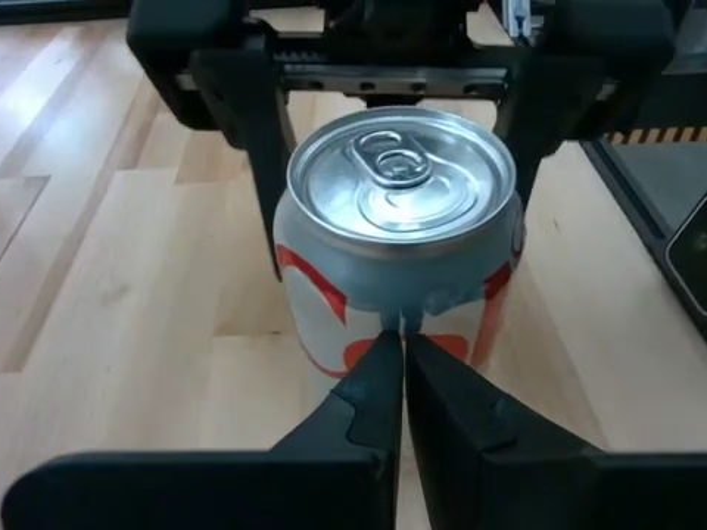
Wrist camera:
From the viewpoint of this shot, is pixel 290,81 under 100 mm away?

no

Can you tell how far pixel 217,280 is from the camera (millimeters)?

255 mm from the camera.

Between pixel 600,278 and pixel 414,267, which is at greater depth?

Probably pixel 600,278.

